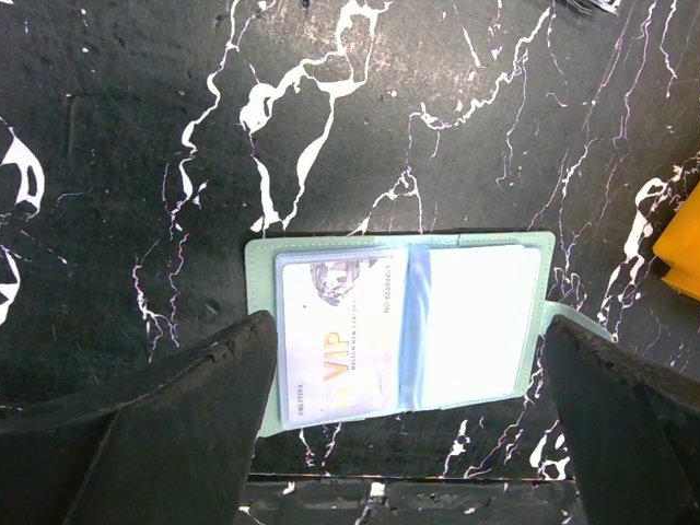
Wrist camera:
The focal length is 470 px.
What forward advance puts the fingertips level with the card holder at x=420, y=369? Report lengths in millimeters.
38 mm

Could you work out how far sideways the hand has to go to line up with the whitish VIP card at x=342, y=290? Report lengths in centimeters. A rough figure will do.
left by 3 cm

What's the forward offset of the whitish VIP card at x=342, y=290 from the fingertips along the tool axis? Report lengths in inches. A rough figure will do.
2 in

